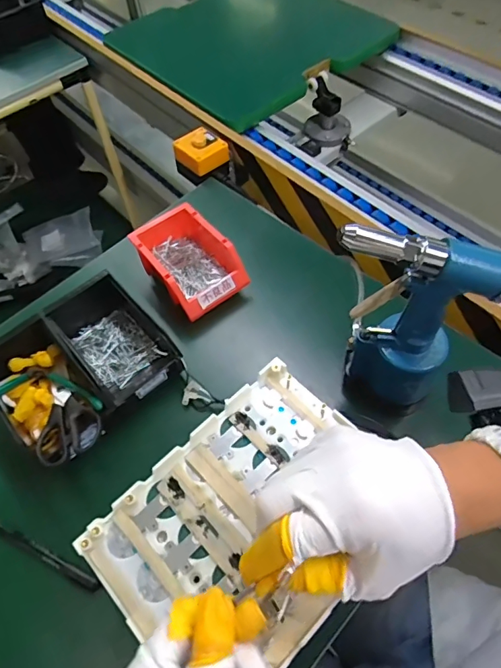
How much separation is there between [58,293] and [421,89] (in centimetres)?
96.6

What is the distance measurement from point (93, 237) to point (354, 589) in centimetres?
161.8

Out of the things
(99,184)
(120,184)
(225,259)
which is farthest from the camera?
(99,184)

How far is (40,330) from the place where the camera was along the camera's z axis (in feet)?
2.039

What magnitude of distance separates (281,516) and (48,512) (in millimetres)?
403

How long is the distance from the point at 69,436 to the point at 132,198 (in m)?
1.225

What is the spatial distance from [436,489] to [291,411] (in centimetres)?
18.3

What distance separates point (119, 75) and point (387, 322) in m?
0.989

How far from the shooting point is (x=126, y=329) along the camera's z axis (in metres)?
0.674

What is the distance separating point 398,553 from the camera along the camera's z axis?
238 millimetres

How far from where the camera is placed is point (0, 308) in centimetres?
159.9

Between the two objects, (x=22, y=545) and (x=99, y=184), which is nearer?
(x=22, y=545)

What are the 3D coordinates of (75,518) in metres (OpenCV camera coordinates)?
(-0.204, 0.215, 0.533)

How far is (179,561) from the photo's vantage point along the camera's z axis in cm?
36.5

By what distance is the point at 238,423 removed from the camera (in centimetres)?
42.3

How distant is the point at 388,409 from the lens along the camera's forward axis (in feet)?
1.947

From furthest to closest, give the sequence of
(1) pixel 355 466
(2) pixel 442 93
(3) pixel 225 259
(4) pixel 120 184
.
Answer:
(4) pixel 120 184 > (2) pixel 442 93 > (3) pixel 225 259 > (1) pixel 355 466

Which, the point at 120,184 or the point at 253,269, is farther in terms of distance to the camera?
the point at 120,184

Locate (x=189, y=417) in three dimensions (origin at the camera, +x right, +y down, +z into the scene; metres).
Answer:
(-0.080, 0.109, 0.597)

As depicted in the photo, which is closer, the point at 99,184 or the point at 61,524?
the point at 61,524

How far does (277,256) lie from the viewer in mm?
873

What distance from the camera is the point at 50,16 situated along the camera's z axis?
1.250 meters

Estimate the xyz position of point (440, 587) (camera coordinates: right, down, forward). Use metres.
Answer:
(0.222, 0.297, 0.536)
